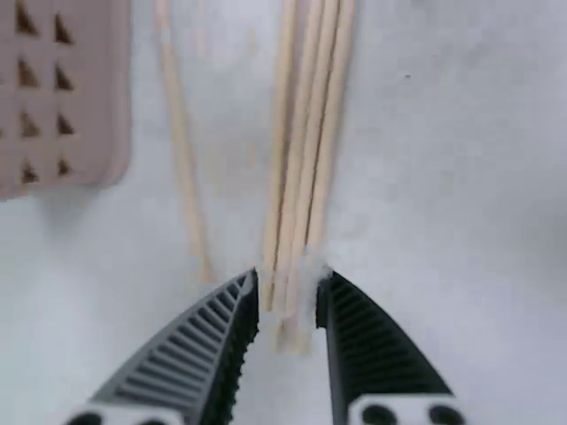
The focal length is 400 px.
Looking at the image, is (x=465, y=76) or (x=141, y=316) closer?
(x=465, y=76)

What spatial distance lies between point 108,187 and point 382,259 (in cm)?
12.4

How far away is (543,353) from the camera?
16.3cm

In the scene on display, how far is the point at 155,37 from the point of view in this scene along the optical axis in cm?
15.8

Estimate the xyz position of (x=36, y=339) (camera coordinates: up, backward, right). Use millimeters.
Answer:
(-71, -220, -129)

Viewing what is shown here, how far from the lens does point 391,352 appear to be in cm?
9.5

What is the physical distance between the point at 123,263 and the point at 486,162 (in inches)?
6.37

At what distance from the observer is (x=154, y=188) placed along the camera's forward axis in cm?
17.8

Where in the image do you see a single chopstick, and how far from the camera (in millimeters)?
(182, 159), 171 millimeters

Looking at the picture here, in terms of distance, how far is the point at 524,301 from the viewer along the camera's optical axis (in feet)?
0.521

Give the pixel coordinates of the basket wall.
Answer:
[62, 88]

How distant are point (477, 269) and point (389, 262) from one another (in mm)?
33

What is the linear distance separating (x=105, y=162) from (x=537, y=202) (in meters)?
0.173

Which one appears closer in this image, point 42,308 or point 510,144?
point 510,144

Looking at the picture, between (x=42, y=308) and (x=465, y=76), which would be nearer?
(x=465, y=76)

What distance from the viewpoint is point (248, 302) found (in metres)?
0.121

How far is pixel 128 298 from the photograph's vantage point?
0.198 meters

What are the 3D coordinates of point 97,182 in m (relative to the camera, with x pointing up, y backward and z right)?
(0.011, -0.181, -0.079)

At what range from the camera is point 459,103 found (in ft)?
0.474
